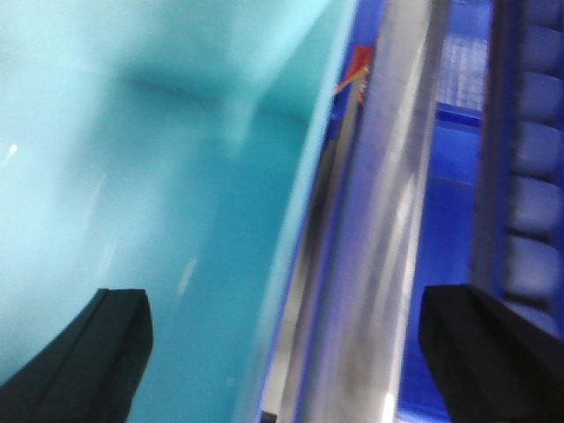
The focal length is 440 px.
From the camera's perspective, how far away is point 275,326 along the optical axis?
156 millimetres

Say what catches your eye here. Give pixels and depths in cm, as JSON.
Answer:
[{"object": "rail", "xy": [388, 221], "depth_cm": 22.7}, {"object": "bin", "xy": [133, 176], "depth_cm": 23.4}]

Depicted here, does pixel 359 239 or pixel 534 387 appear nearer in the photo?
pixel 534 387

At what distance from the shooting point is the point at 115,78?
24.7cm

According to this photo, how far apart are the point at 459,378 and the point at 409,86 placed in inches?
7.62

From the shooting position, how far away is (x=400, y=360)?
0.682 feet

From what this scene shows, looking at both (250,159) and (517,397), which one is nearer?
(517,397)

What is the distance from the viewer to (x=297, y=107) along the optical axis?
240 mm

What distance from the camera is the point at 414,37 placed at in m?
0.262

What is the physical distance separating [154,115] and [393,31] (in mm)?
148

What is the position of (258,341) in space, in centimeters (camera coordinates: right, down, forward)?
(-0.8, 4.9, 14.8)

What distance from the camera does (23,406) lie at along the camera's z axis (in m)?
0.073

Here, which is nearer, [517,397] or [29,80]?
[517,397]

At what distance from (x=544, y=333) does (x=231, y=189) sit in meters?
0.169

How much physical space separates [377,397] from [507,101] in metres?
0.175

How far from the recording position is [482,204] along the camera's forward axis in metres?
0.238

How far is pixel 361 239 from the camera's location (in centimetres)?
22.3

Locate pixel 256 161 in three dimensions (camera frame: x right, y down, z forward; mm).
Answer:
(-14, -20, 239)
